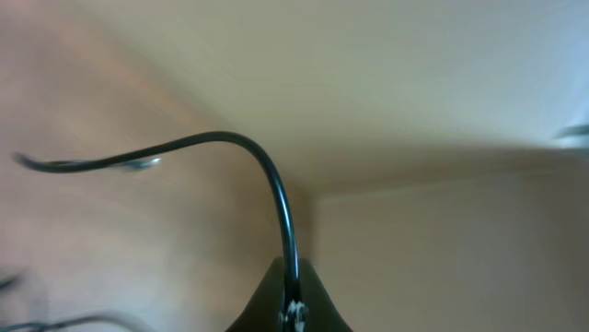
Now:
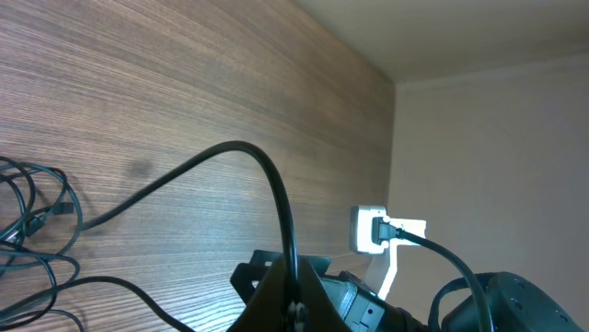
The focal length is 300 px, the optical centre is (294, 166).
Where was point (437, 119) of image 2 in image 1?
[352, 230]
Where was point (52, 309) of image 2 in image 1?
out of view
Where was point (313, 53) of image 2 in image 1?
[245, 172]
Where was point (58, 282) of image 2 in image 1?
out of view
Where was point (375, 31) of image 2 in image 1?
[297, 158]
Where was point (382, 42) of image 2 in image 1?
[303, 166]
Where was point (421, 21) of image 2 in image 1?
[331, 154]
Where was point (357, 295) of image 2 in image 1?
out of view
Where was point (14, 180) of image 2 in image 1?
out of view
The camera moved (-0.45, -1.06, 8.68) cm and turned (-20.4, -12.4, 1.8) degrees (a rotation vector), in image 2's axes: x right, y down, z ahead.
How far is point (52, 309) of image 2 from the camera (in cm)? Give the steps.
In image 1: out of view, so can't triangulate
Depth: about 30.7 cm
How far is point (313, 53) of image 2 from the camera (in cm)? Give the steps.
In image 1: (245, 172)
Lens distortion: small
Corrected for the turn = (245, 172) rotated by (20.4, 12.4, -1.8) degrees = (309, 62)
Disparity in y = 62 - 53 = 9 px, too small to triangulate
Depth: about 62.2 cm
